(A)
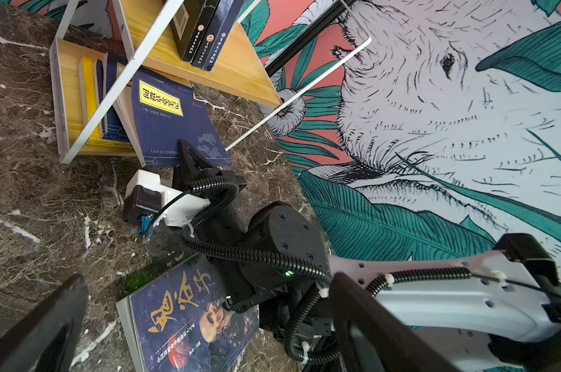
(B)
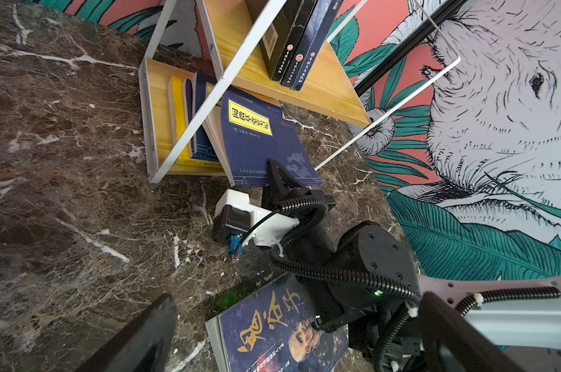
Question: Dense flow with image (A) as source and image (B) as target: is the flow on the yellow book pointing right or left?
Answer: right

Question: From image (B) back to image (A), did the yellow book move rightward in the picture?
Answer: no

